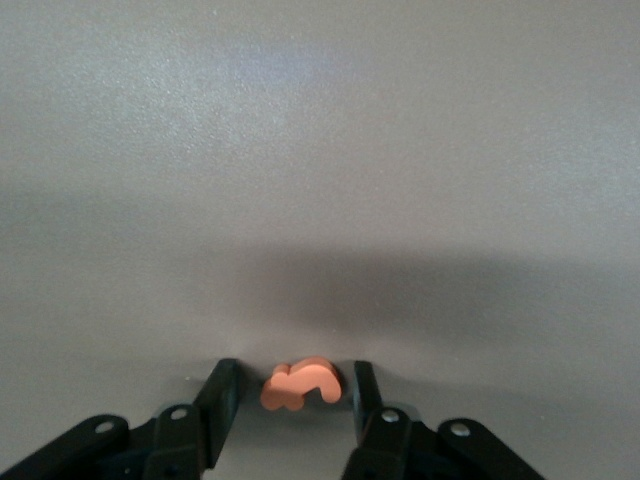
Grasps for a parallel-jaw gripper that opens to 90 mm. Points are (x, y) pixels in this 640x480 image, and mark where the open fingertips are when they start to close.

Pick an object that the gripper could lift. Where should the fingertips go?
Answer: [[235, 398], [365, 363]]

